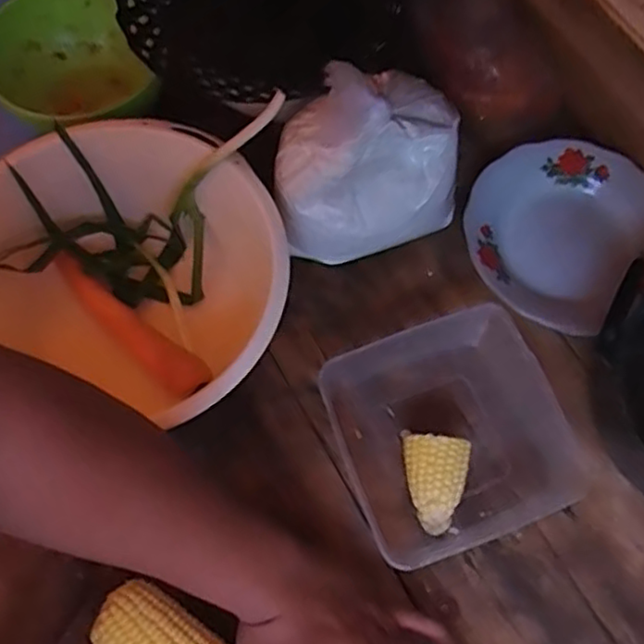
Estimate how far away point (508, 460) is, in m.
0.49
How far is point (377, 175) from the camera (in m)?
0.50
